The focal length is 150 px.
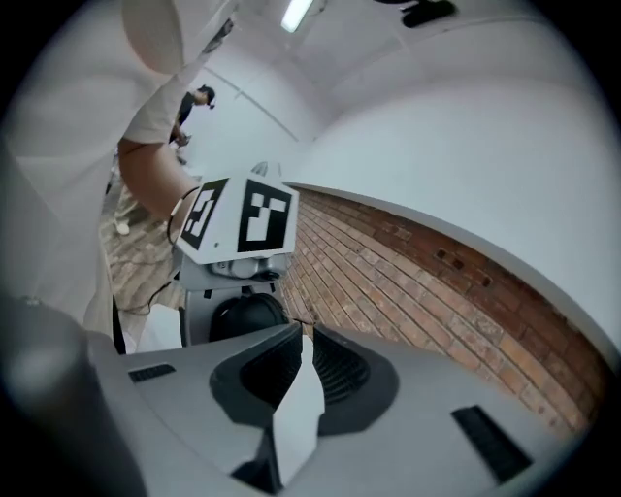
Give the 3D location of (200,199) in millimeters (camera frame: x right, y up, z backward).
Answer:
(-87, 41, -97)

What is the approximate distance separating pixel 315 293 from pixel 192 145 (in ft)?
8.736

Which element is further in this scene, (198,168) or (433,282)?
(198,168)

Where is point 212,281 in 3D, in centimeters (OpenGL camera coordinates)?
(-7.7, -2.4, -10.2)

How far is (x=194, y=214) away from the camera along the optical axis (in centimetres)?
9.5

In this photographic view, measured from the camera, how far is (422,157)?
0.518m

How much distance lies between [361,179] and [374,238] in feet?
1.197

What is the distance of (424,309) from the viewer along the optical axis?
0.410m

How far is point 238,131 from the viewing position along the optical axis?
5.742 feet

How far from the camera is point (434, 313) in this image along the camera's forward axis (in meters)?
0.380

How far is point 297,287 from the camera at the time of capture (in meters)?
0.944

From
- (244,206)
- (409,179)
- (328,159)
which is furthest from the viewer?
(328,159)

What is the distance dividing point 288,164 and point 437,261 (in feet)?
8.349

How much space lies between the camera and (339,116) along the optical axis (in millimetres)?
2133

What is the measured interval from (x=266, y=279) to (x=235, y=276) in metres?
0.029

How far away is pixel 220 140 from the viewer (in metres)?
1.706

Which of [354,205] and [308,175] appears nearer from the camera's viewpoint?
[354,205]
